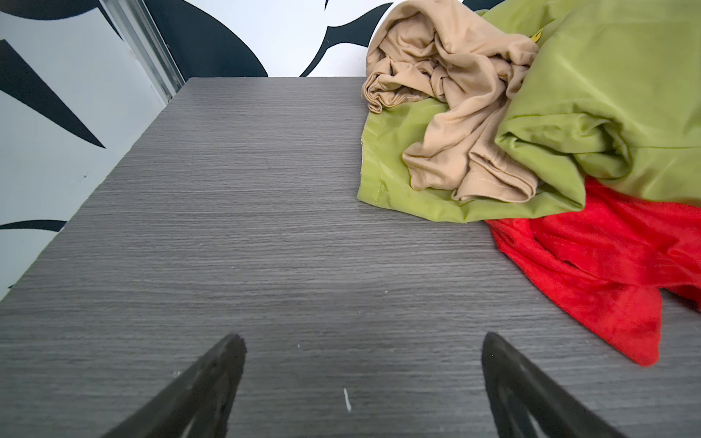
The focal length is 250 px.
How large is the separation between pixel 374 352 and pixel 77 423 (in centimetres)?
16.4

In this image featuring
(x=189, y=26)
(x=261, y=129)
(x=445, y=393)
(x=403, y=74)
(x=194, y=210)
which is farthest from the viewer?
(x=189, y=26)

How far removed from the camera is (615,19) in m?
0.182

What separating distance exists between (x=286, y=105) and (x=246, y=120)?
0.055 metres

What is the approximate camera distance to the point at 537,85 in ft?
0.557

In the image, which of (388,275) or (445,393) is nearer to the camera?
(445,393)

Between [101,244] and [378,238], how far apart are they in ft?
0.744

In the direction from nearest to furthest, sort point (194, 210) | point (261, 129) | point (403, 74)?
point (194, 210) < point (403, 74) < point (261, 129)

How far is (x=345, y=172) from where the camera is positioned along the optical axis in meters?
0.248

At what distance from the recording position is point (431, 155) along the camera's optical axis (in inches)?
8.38

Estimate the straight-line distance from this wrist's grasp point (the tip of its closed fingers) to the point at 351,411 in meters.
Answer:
0.066

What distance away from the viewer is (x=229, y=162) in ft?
0.858

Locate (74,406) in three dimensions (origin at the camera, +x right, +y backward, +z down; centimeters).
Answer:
(-15.9, -13.6, 10.2)

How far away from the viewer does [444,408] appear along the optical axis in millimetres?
134

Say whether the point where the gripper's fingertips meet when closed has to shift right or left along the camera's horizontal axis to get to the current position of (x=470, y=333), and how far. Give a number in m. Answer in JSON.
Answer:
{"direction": "right", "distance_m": 0.073}

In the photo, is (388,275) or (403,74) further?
(403,74)

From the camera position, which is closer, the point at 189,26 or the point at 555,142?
the point at 555,142

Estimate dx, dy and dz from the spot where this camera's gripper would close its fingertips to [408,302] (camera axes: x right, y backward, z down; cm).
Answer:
(3.5, -7.5, 0.8)

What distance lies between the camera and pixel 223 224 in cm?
21.1

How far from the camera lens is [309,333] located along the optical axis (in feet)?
0.517

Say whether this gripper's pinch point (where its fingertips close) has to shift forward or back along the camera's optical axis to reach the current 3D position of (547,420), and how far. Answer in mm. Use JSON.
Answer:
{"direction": "back", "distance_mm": 31}

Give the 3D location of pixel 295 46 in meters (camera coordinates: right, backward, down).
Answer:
(-0.102, -0.394, -0.248)

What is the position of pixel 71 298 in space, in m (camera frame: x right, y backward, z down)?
(-0.204, -0.173, 0.058)

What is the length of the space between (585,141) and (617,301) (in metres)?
0.100

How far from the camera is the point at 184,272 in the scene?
0.603ft

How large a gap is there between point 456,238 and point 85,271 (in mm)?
289

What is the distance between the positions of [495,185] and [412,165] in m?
0.072
